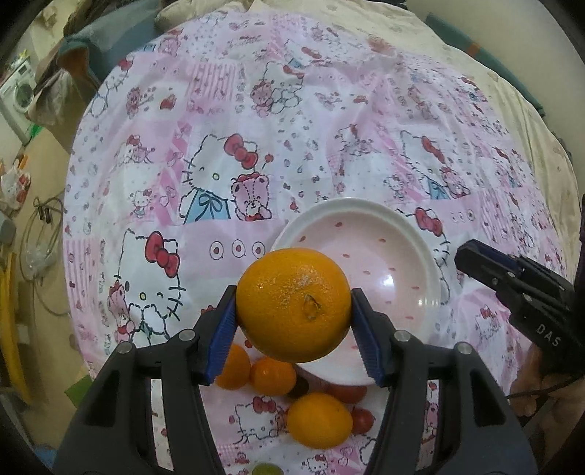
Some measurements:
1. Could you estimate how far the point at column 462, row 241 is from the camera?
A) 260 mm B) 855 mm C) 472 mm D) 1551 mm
A)
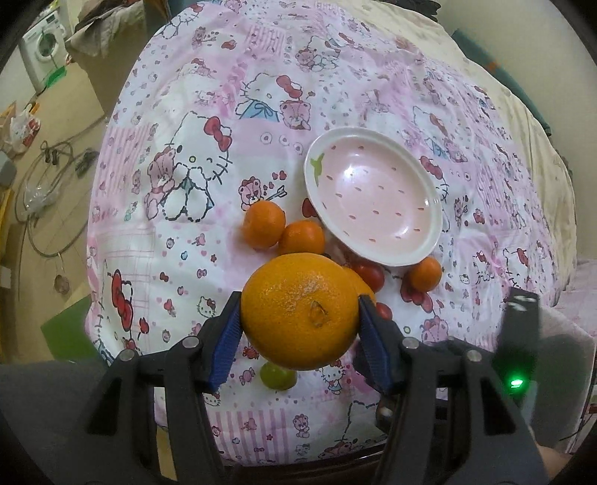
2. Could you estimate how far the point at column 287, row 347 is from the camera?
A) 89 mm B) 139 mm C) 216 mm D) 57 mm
A)
